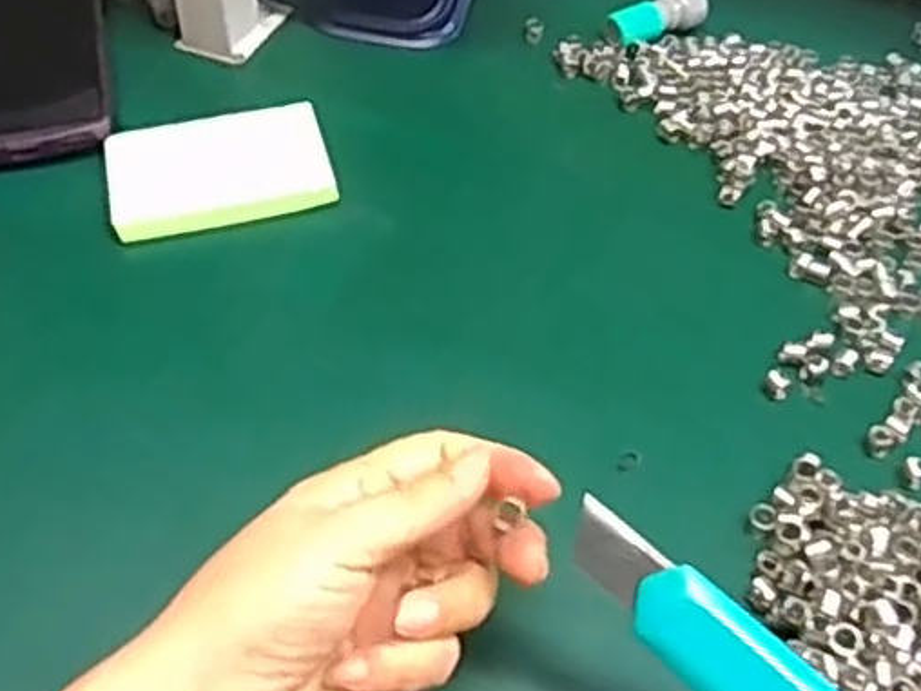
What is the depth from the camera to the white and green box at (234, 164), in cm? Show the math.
Edge pixels: (107, 198), (331, 158)
Real span across the line of sight ≈ 10.4 cm
Apparent span = √((331 - 107)² + (198 - 158)²) = 228 px
Focal length ≈ 1100 px
Distance from the camera = focal length × real span / apparent span = 1100 × 10.4 / 228 = 50.2 cm
